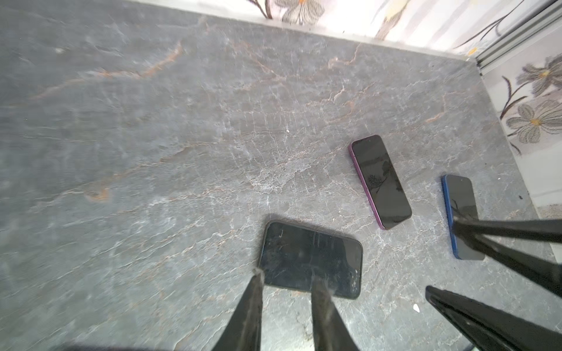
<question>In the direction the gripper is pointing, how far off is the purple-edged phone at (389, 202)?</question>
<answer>Roughly 0.207 metres ahead of the tips.</answer>
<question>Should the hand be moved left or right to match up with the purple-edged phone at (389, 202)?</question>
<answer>From what I can see, right.</answer>
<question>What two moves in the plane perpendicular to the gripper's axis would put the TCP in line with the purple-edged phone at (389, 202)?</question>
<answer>It's 0.172 metres right and 0.099 metres down in the gripper's frame.</answer>
